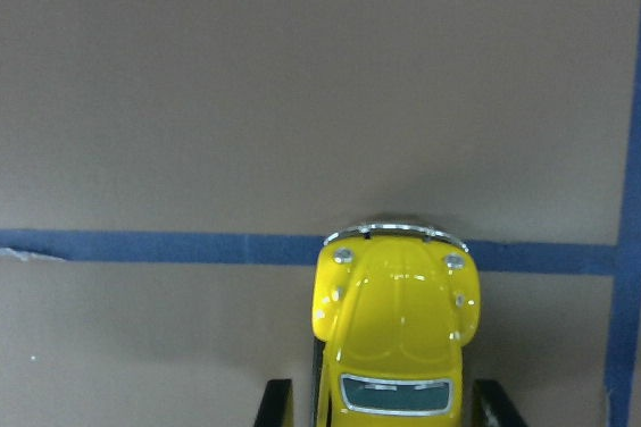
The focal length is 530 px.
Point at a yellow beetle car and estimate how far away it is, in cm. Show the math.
Location: (392, 331)
Edge pixels: (320, 356), (463, 360)
Size in pixels = √((463 - 320)² + (360 - 356)²) = 143 px
Actual size ≈ 3.8 cm
Depth = focal length × actual size / size in pixels = 530 × 3.8 / 143 = 14.1 cm
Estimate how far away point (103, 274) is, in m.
0.169
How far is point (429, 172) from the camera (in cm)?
16.5
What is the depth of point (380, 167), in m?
0.164
